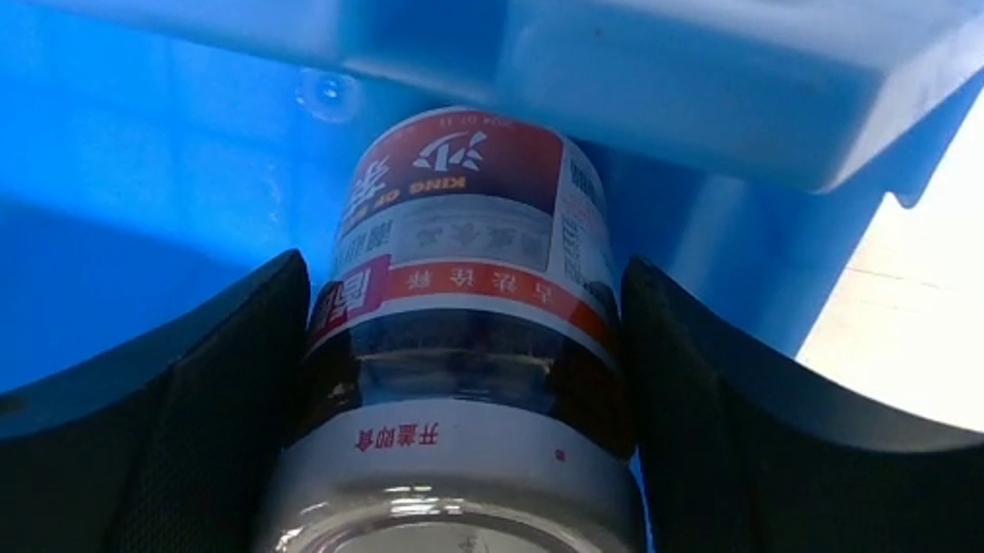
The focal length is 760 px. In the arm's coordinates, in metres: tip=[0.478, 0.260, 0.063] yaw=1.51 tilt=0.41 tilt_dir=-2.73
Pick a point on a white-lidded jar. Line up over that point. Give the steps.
White-lidded jar: pixel (455, 493)
Going straight down, the gripper lands at: (465, 268)
Error right in the image ≈ 0.013 m
Error up in the image ≈ 0.011 m, after correcting for the viewing angle (in raw pixels, the point is below the landing spot)
Image right, in the arm's axes = (cos(yaw), sin(yaw)) = (cos(1.51), sin(1.51)) = (0.061, 0.998)
Image up, in the arm's axes = (-sin(yaw), cos(yaw)) = (-0.998, 0.061)
Move = error right × image right + error up × image up = 0.013 × (0.061, 0.998) + 0.011 × (-0.998, 0.061) = (-0.010, 0.014) m
New position = tip + move = (0.478, 0.260) + (-0.010, 0.014) = (0.468, 0.274) m
Length of the move = √((-0.010)² + 0.014²) = 0.017 m
Lined up before moving (within 0.02 m)? 0.017 < 0.02, so yes
